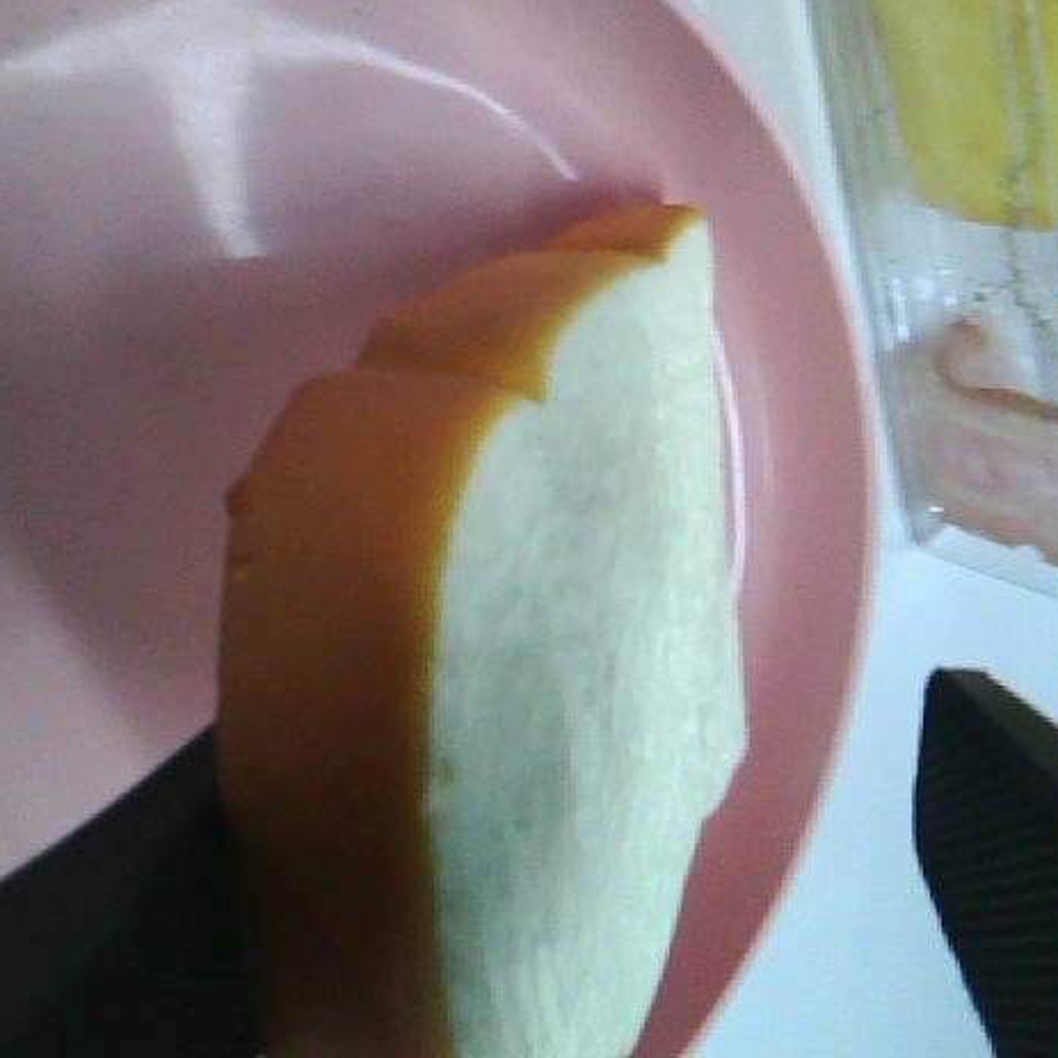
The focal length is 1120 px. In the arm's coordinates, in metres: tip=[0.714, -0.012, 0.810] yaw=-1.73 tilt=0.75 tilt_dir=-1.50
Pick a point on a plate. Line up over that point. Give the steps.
Plate: pixel (170, 179)
Going straight down, the gripper lands at: (283, 589)
Gap right in the image ≈ -0.014 m
Gap up in the image ≈ 0.061 m
Image right, in the arm's axes = (cos(yaw), sin(yaw)) = (cos(-1.73), sin(-1.73)) = (-0.159, -0.987)
Image up, in the arm's axes = (-sin(yaw), cos(yaw)) = (0.987, -0.159)
Move = gap right * image right + gap up * image up = -0.014 * (-0.159, -0.987) + 0.061 * (0.987, -0.159) = (0.062, 0.004) m
Goal = tip + move = (0.714, -0.012) + (0.062, 0.004) = (0.776, -0.008) m
Distance to move = sqrt(0.062^2 + 0.004^2) = 0.062 m
Already lined up (within 0.02 m)? 0.062 >= 0.02, so no
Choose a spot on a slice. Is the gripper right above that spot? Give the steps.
Slice: pixel (485, 725)
Going straight down, the gripper lands at: (283, 589)
Gap right in the image ≈ -0.025 m (measured parallel to the ground, though from here the point appears right of the landing spot)
Gap up in the image ≈ 0.015 m (measured parallel to the ground, though from here the point appears below the landing spot)
Image right, in the arm's axes = (cos(yaw), sin(yaw)) = (cos(-1.73), sin(-1.73)) = (-0.159, -0.987)
Image up, in the arm's axes = (-sin(yaw), cos(yaw)) = (0.987, -0.159)
Move = gap right * image right + gap up * image up = -0.025 * (-0.159, -0.987) + 0.015 * (0.987, -0.159) = (0.019, 0.022) m
Goal = tip + move = (0.714, -0.012) + (0.019, 0.022) = (0.733, 0.010) m
Distance to move = sqrt(0.019^2 + 0.022^2) = 0.029 m
Lined up (within 0.02 m)? 0.029 >= 0.02, so no
